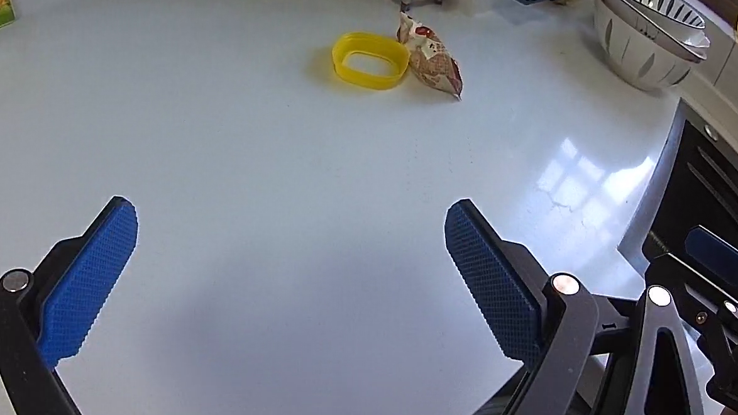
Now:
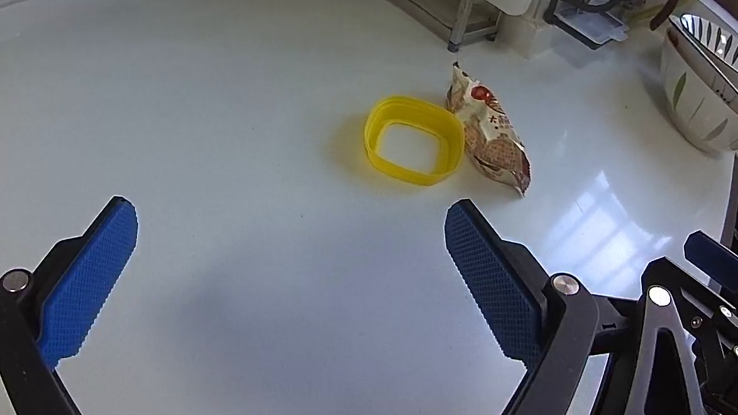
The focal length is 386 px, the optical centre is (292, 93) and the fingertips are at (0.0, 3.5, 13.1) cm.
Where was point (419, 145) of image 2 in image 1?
[375, 65]
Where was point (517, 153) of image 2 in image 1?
[448, 63]
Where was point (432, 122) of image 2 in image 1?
[385, 51]
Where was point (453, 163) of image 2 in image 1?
[401, 74]
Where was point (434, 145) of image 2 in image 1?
[386, 65]
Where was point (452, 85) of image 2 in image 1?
[400, 26]
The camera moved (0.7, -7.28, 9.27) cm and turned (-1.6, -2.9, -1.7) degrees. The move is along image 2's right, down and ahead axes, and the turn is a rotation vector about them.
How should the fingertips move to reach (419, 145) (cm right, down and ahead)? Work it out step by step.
Match in image 1: (375, 65)
Lens distortion: small
Corrected for the turn = (375, 65) rotated by (1.6, 2.9, 1.7) degrees = (397, 57)
Disparity in y = 57 - 145 = -88 px
Pixels from centre = 57 - 93 = -36 px
Depth = (focal length × move down - pixels from centre × move ahead) / disparity = (386 × (-7.28) - (-36) × 9.27) / (-88) = (-2810.08 - (-333.72)) / (-88) = -2476.36 / (-88) = 28.1 cm
Right of the camera ≈ 9.7 cm
Down from the camera ≈ 4.0 cm
From the fingertips = (right, down, depth) - fingertips = (9.7, 4.0, 28.1) - (0.0, 3.5, 13.1) = (9.7, 0.5, 15.0) cm
Would closing now pinch that exact spot? no
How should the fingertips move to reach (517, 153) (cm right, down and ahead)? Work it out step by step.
Match in image 1: (448, 63)
Lens distortion: too large to triangulate
Depth by eye ≈ 22.6 cm
Right of the camera ≈ 15.1 cm
Down from the camera ≈ 4.1 cm
From the fingertips = (right, down, depth) - fingertips = (15.1, 4.1, 22.6) - (0.0, 3.5, 13.1) = (15.1, 0.6, 9.5) cm
Would closing now pinch that exact spot? no
